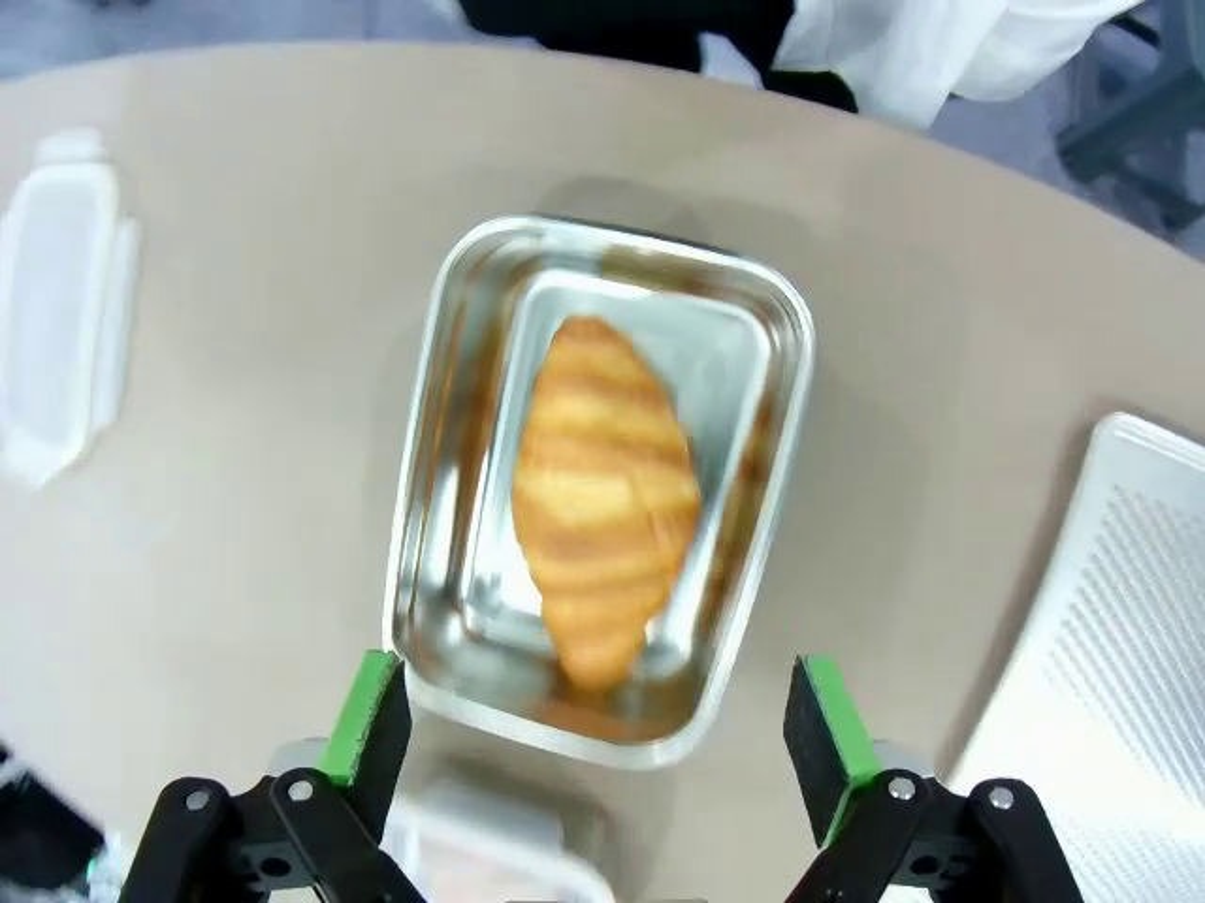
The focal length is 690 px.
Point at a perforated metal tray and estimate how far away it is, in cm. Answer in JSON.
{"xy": [1132, 601], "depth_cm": 24.3}
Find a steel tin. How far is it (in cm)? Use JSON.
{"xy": [424, 431], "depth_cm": 23.6}
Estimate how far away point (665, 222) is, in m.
0.26
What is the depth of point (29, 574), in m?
0.38
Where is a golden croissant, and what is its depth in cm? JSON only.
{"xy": [603, 495], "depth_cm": 23.1}
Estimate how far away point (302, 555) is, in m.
0.32
